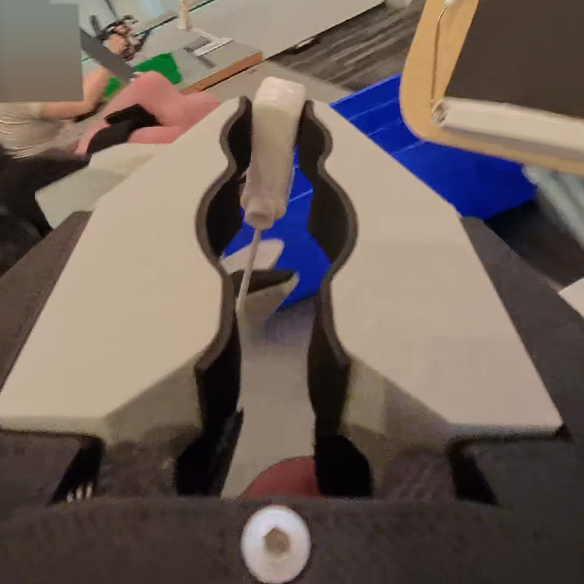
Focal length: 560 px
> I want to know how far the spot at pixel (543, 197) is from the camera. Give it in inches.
19.9 inches
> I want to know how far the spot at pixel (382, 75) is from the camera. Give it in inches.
134.5 inches
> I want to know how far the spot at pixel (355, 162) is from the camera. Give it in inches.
4.1 inches
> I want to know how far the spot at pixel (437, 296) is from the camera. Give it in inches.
3.2 inches
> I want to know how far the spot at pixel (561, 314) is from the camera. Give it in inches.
3.2 inches
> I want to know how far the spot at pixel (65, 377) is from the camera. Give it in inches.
2.8 inches
